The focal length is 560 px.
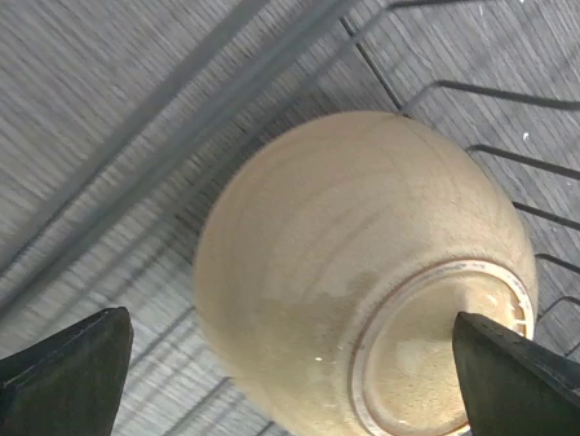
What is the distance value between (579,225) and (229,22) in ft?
0.61

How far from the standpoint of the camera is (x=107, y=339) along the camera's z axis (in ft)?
0.42

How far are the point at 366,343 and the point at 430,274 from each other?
0.077 ft

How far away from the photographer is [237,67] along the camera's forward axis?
197 mm

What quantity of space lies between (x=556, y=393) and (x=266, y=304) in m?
0.08

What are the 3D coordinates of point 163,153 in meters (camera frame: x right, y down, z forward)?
(-0.044, -0.022, 0.197)

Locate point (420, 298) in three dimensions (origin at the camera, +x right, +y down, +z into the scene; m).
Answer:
(0.033, 0.020, 0.138)

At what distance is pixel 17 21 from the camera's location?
174 millimetres

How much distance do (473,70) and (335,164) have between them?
0.10 m

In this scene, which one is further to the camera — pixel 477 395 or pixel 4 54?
pixel 4 54

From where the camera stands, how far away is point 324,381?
14.3cm

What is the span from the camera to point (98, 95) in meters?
0.19

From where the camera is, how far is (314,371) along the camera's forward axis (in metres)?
0.14

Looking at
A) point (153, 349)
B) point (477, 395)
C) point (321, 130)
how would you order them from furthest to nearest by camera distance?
1. point (153, 349)
2. point (321, 130)
3. point (477, 395)

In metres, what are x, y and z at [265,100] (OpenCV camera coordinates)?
(-0.009, -0.042, 0.203)

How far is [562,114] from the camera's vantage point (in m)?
0.25

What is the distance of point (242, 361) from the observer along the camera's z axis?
15.9cm

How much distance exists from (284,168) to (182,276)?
7.3cm

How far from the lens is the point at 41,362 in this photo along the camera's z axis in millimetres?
99

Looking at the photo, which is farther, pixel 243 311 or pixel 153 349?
pixel 153 349

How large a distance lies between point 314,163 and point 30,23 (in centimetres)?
9.8

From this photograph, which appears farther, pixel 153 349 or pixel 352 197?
pixel 153 349

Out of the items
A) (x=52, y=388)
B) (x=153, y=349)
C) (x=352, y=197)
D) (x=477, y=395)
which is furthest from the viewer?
(x=153, y=349)
